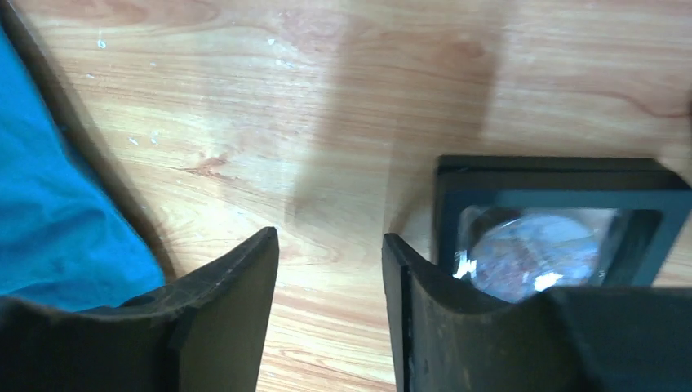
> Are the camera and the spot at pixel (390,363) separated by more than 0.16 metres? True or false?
True.
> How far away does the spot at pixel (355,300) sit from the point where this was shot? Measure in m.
About 0.178 metres.
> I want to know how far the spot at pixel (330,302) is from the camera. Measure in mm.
About 184 millimetres.
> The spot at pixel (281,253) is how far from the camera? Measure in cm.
About 17.2 centimetres.
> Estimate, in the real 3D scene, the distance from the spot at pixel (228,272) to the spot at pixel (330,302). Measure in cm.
About 9.8 centimetres.
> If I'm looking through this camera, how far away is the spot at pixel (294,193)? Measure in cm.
About 15.0 centimetres.
